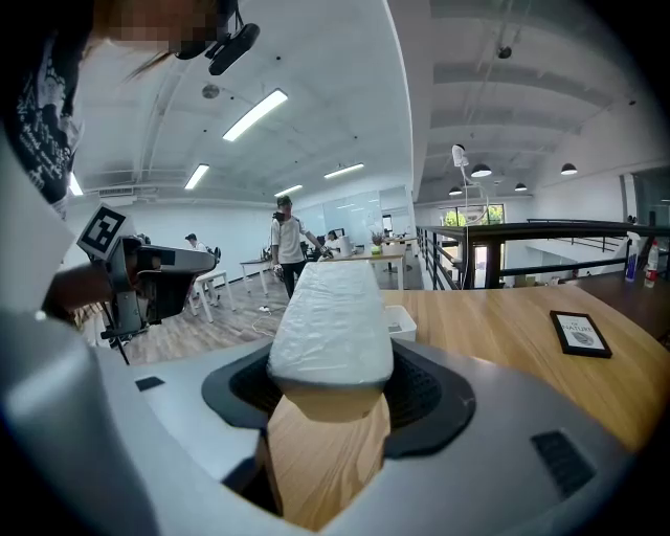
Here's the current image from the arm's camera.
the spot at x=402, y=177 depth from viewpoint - 168.1 in
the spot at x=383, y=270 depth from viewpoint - 154.7 in
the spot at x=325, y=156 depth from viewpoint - 172.8 in
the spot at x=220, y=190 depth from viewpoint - 167.2 in
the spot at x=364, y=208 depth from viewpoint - 196.1 in
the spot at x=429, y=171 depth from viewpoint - 191.9 in
